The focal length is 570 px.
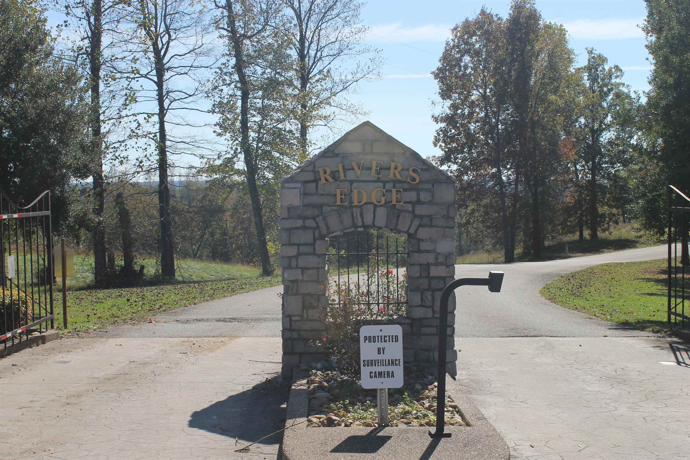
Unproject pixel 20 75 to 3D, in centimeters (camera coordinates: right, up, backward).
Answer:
(-773, 369, -1355)

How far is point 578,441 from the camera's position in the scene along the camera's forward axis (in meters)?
5.54

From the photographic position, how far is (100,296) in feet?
59.2

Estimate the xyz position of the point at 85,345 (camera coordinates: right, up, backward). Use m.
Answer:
(-4.66, -2.07, -10.20)

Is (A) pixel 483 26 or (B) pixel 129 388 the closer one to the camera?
(B) pixel 129 388

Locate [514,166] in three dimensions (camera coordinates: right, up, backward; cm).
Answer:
(1156, 431, -3881)

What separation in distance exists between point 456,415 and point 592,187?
4742 cm

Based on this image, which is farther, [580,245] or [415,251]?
[580,245]

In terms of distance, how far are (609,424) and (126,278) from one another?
20918 mm

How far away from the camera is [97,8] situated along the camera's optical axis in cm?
2183

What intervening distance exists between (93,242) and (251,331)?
13.4m

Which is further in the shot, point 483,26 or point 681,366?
point 483,26

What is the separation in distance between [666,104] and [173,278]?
67.1 feet

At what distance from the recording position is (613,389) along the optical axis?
736 centimetres

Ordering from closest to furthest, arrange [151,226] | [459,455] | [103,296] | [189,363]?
[459,455]
[189,363]
[103,296]
[151,226]

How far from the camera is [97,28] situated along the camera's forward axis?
2158 centimetres

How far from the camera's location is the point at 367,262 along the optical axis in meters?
8.16

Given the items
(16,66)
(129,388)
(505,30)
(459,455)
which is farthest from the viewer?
(505,30)

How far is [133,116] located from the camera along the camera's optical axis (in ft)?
74.0

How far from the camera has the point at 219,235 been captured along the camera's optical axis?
49.5 m

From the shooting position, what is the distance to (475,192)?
132ft

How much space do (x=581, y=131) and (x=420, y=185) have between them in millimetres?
45031

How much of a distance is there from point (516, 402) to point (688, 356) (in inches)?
163
